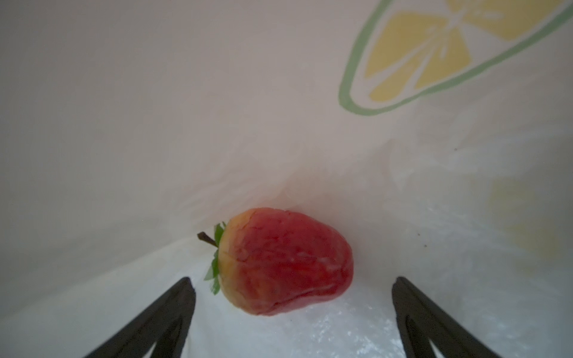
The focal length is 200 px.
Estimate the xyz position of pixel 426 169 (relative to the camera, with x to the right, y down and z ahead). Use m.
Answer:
(0.076, -0.003, 0.113)

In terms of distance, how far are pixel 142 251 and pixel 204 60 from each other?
191mm

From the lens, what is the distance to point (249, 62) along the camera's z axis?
186 millimetres

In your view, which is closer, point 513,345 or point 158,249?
point 513,345

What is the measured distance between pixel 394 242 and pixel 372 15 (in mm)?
145

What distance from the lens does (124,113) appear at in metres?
0.247

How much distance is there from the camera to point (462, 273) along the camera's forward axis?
101 mm

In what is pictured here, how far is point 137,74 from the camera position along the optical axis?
0.238m

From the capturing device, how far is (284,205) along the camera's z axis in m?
0.143

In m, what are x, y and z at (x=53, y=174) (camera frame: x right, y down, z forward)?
(-0.347, -0.001, 0.292)

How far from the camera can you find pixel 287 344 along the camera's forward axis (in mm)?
127

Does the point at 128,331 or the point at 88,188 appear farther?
the point at 88,188

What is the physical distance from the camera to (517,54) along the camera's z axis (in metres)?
0.106

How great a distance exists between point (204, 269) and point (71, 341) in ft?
0.638

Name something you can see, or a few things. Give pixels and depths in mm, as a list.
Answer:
- red strawberry (285, 263): 105 mm

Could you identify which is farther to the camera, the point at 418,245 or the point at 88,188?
the point at 88,188

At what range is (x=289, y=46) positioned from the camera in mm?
170

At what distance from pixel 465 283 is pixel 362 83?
0.121 m
